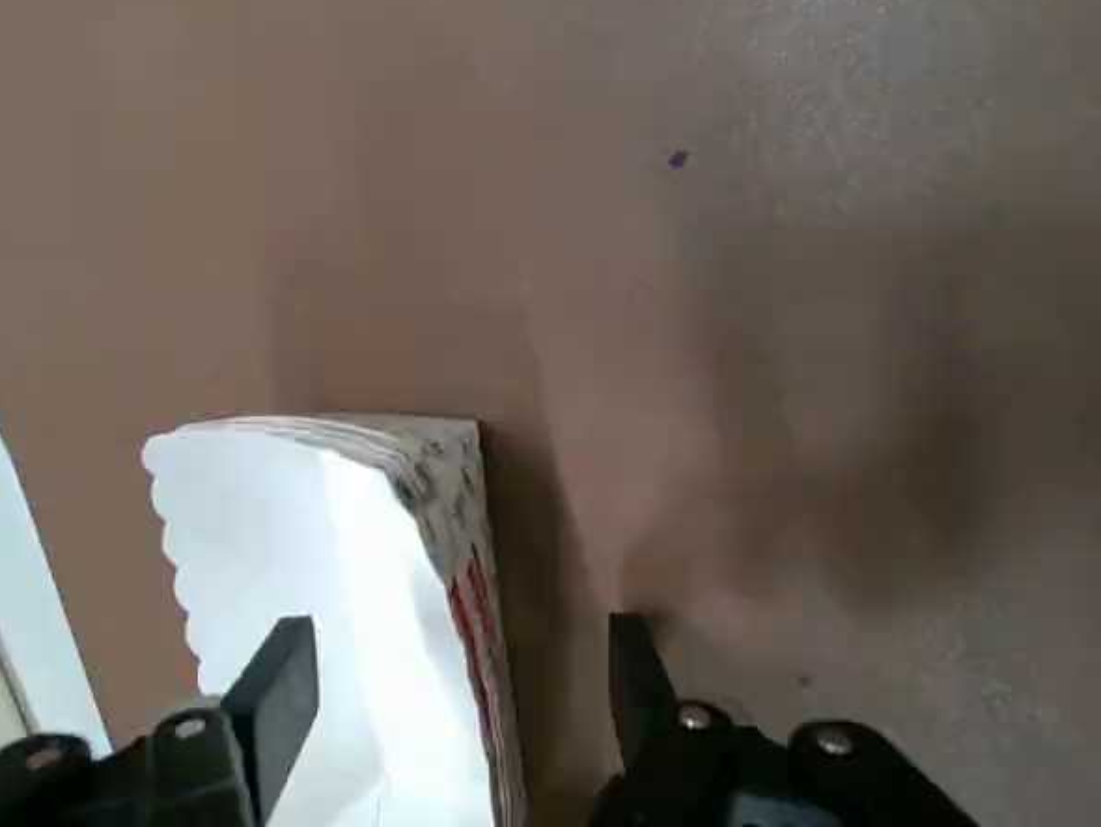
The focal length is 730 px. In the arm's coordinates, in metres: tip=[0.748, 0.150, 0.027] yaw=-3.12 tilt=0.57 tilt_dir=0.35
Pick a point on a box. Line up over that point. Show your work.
Box: at (357, 602)
Where the gripper would land: (466, 635)
Gap right in the picture ≈ -0.022 m
Gap up in the picture ≈ 0.006 m
Picture right, in the arm's axes = (cos(yaw), sin(yaw)) = (cos(-3.12), sin(-3.12)) = (-1.000, -0.022)
Picture up, in the arm's axes = (-sin(yaw), cos(yaw)) = (0.022, -1.000)
Move = gap right × picture right + gap up × picture up = -0.022 × (-1.000, -0.022) + 0.006 × (0.022, -1.000) = (0.022, -0.006) m
Goal = tip + move = (0.748, 0.150) + (0.022, -0.006) = (0.770, 0.144) m
Length of the move = √(0.022² + (-0.006)²) = 0.023 m
Already lined up (within 0.02 m)? 0.023 ≥ 0.02, so no
